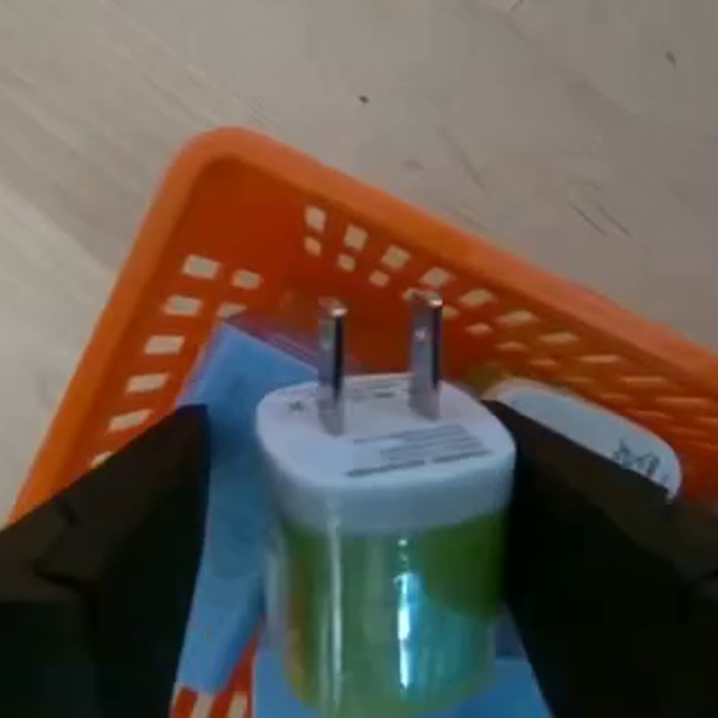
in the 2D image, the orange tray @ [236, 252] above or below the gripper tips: Above.
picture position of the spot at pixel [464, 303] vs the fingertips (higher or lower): Higher.
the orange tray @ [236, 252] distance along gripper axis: 1.9 centimetres.
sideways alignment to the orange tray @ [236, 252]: Left: 1.8 centimetres.
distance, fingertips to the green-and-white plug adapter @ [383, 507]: 3.1 centimetres.
